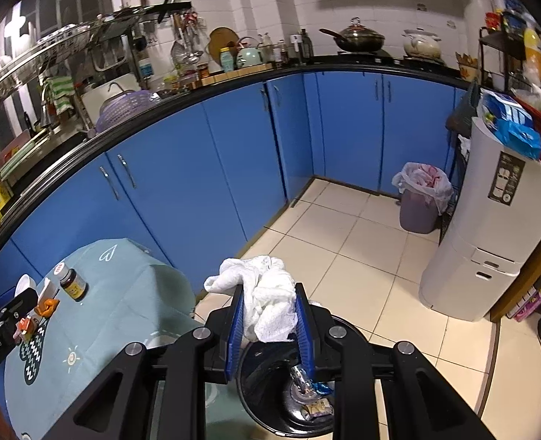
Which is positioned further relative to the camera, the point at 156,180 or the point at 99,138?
the point at 156,180

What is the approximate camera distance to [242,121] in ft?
2.867

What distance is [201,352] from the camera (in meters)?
0.066

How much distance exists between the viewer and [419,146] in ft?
3.119

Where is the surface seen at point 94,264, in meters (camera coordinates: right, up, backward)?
(-0.363, -0.086, -0.357)

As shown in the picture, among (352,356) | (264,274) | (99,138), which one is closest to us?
(352,356)

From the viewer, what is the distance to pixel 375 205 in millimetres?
1253

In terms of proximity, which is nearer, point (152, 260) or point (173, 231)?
point (152, 260)

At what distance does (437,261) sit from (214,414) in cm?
84.8

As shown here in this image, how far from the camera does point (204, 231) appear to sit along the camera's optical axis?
0.881 metres

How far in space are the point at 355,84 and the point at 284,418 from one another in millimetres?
1367

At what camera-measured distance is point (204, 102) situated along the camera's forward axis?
0.700 m

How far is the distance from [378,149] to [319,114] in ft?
1.277

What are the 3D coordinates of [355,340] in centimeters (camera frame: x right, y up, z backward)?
(3.0, -4.1, -6.7)

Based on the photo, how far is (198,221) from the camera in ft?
2.770

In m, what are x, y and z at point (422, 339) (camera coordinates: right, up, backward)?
(0.580, -0.441, -0.626)

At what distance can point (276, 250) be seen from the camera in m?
1.121

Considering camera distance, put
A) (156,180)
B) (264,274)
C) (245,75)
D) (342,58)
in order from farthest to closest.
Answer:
(342,58), (245,75), (156,180), (264,274)

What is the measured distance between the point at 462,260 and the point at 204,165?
0.949 meters

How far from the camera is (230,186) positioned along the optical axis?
0.933 metres

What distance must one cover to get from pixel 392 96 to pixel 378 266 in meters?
0.833

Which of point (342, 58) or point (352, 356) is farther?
point (342, 58)

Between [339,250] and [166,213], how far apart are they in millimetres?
779
